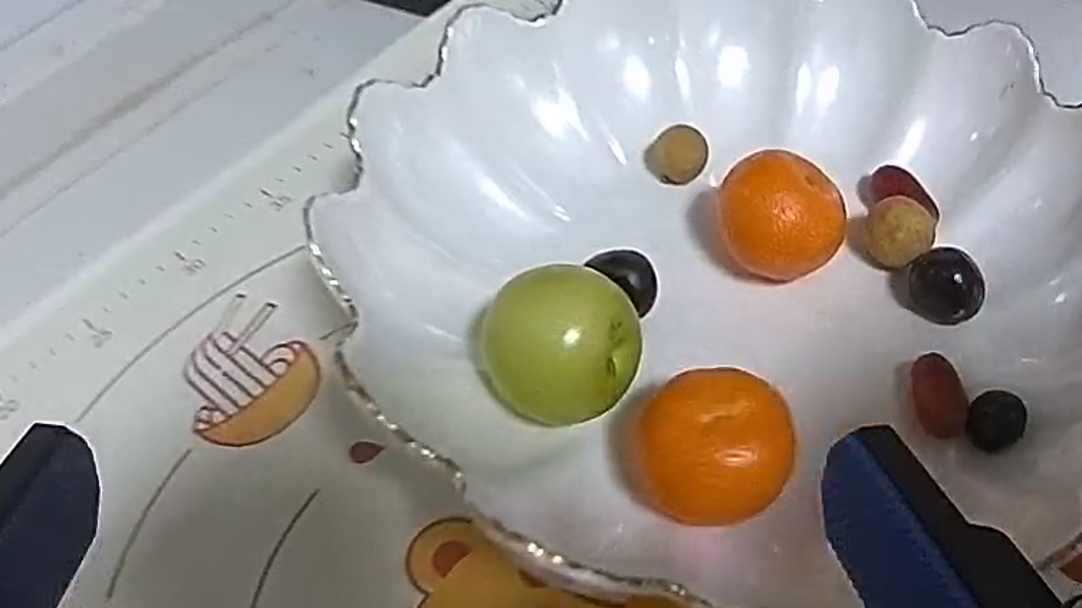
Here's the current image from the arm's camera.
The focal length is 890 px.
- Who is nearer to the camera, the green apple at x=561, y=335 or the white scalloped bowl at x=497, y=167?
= green apple
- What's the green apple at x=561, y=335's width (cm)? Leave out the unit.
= 4.9
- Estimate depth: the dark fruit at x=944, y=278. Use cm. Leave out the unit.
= 26.9
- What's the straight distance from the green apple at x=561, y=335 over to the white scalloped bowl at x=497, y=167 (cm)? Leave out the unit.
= 10.8
